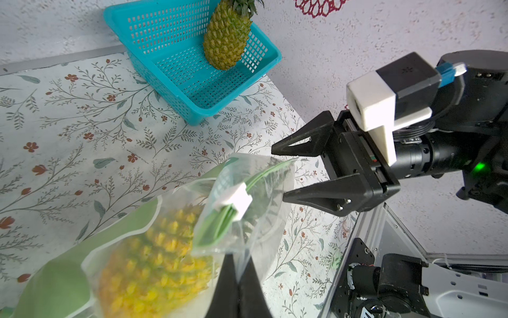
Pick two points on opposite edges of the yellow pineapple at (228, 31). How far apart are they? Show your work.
Physical size ≈ 10.7 cm
Edge pixels: (208, 24), (247, 38)
Size in pixels = sqrt((247 - 208)^2 + (38 - 24)^2) = 41 px
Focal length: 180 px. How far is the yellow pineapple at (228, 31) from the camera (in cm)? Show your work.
Depth = focal length * physical size / size in pixels = 180 * 10.7 / 41 = 47.0 cm
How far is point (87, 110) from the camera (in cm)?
33.6
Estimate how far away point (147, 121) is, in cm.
37.3
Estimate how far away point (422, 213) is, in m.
0.560
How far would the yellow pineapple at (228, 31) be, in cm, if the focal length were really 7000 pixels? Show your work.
Depth = focal length * physical size / size in pixels = 7000 * 10.7 / 41 = 1826.8 cm
